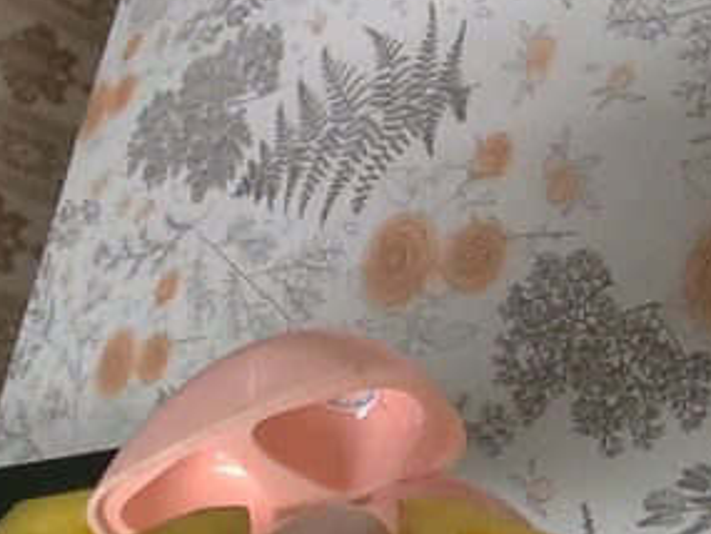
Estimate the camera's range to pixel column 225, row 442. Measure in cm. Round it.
approximately 11 centimetres

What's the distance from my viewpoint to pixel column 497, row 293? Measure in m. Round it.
approximately 0.35 metres

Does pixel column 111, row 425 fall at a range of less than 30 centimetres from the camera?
no

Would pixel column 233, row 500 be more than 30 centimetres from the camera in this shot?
no

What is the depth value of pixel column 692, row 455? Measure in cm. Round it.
approximately 28 centimetres

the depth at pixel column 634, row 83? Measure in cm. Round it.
approximately 33 centimetres

